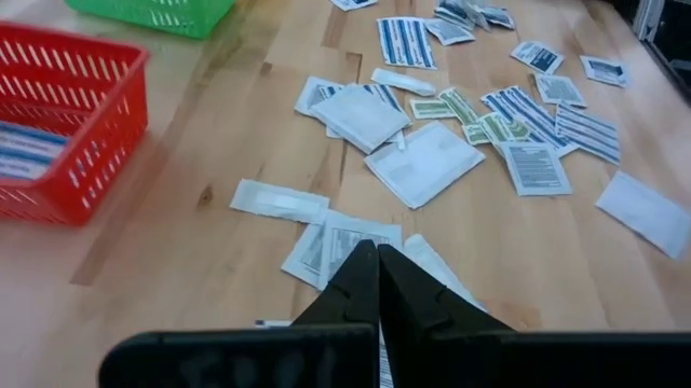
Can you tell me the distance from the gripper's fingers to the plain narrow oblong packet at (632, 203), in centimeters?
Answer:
around 27.0 centimeters
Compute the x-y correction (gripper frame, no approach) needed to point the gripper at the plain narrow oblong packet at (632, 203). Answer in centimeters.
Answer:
right by 21.4 centimeters and down by 4.3 centimeters
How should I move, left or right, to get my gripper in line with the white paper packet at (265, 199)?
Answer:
left
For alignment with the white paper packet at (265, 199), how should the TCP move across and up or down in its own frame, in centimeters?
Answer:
left by 6.5 centimeters and down by 2.4 centimeters
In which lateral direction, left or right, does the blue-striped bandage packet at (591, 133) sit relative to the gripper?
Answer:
right
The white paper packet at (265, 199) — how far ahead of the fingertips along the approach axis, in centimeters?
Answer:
around 11.6 centimeters
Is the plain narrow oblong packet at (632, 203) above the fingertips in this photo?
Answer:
yes
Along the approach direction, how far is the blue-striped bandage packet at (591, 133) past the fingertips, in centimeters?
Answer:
around 22.6 centimeters
